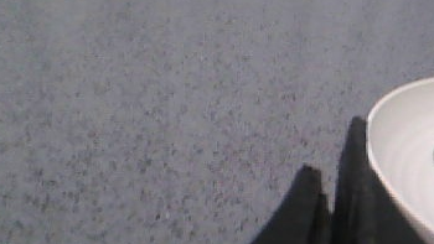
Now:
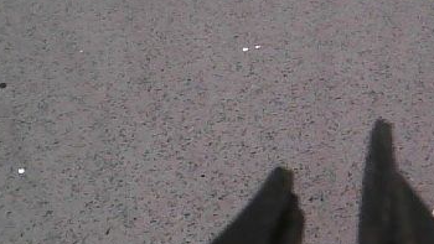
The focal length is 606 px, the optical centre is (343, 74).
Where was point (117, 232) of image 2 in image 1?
[87, 95]
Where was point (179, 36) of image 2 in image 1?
out of view
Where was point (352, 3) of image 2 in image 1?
out of view
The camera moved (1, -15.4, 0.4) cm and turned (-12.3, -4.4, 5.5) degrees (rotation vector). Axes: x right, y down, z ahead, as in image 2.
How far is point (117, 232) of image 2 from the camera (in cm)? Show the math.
Same point in image 1: (87, 95)
Lens distortion: small
Corrected for the turn = (87, 95) rotated by (12.3, 4.4, -5.5) degrees = (135, -13)
Disparity in y = -13 - 232 = -245 px
Pixels from centre = -13 - 74 = -87 px
Depth = (focal length * move down - pixels from centre * move ahead) / disparity = (606 * (-15.4) - (-87) * 0.4) / (-245) = (-9332.4 - (-34.8)) / (-245) = -9297.6 / (-245) = 37.9 cm
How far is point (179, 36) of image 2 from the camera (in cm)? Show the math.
Same point in image 1: out of view, so can't triangulate
Depth by eye ~ 58.5 cm
